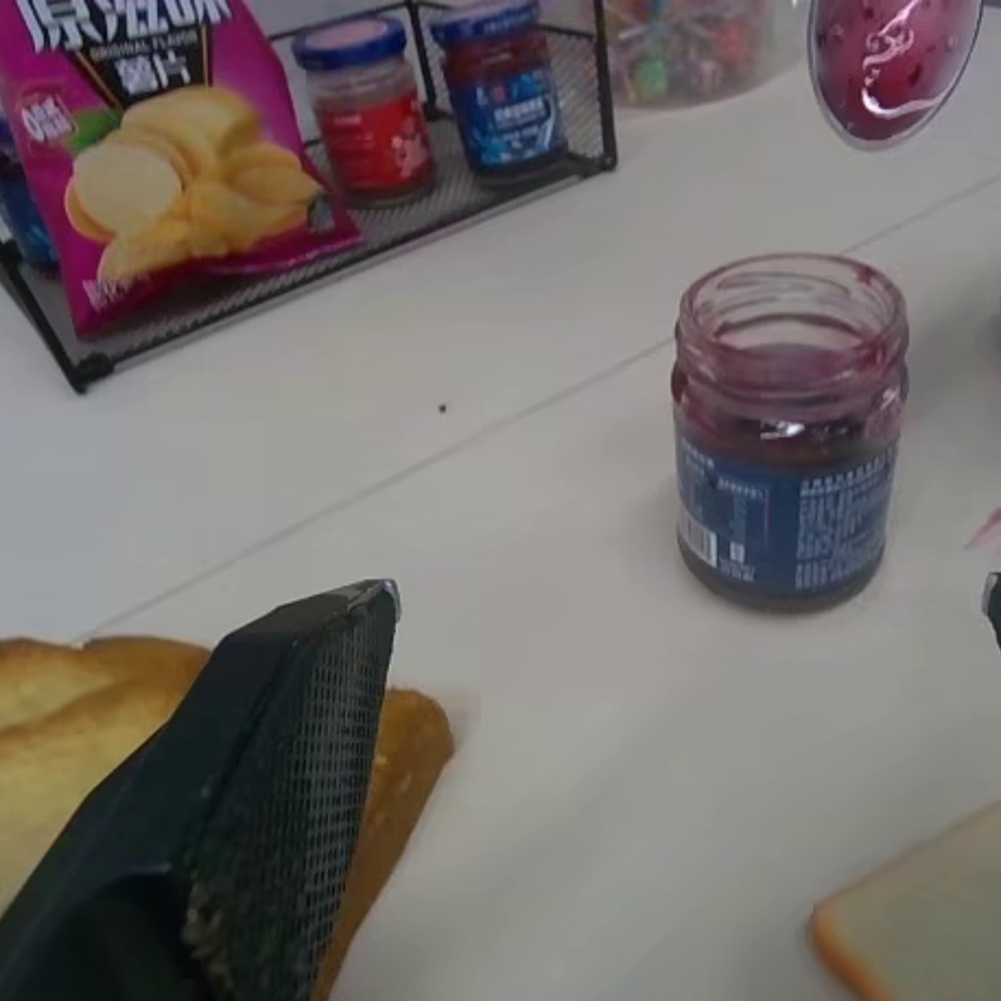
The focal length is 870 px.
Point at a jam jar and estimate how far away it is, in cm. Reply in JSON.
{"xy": [787, 425], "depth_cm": 19.2}
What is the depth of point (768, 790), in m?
0.193
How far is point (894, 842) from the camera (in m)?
0.181
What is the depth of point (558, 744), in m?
0.208
